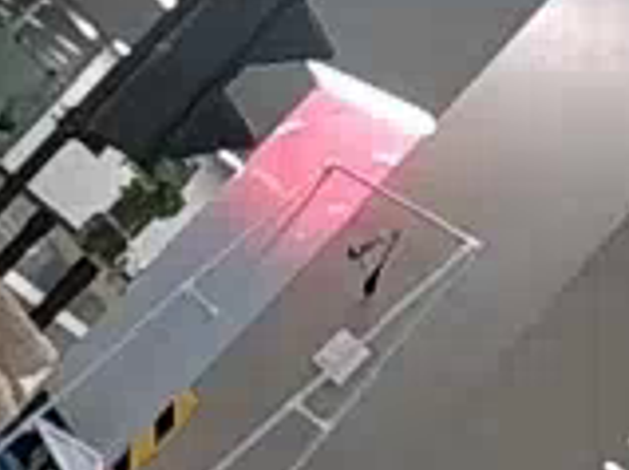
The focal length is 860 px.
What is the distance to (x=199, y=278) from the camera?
2.461 meters

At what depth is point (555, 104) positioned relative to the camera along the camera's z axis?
2.512 meters

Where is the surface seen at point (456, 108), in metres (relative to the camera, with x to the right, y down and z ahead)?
(0.416, -0.387, 2.692)

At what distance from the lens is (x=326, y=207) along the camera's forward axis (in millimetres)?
2707

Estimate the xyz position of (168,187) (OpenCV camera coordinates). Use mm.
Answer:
(-1940, -624, 11169)

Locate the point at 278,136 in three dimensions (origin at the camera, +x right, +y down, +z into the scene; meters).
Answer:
(-0.135, -0.353, 3.066)

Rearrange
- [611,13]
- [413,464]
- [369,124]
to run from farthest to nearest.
1. [369,124]
2. [611,13]
3. [413,464]

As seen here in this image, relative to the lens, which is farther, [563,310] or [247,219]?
[247,219]

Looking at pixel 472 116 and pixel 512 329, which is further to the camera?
pixel 472 116

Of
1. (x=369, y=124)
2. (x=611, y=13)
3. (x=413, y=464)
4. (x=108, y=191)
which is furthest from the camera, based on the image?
(x=108, y=191)

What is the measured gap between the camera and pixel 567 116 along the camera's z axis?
246.9cm

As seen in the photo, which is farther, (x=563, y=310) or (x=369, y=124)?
(x=369, y=124)

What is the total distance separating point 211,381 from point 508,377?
0.837 m

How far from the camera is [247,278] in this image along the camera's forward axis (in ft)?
8.772

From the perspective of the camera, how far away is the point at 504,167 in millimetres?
2479

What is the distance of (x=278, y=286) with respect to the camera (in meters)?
2.646

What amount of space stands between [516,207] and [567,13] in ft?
2.246

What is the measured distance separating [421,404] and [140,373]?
0.897 meters

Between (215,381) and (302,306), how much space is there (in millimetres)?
339

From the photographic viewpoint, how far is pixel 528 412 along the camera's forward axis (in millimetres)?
2354

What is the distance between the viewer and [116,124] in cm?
228.9

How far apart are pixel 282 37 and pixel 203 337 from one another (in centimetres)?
93.5

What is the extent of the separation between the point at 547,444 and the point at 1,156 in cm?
719.1
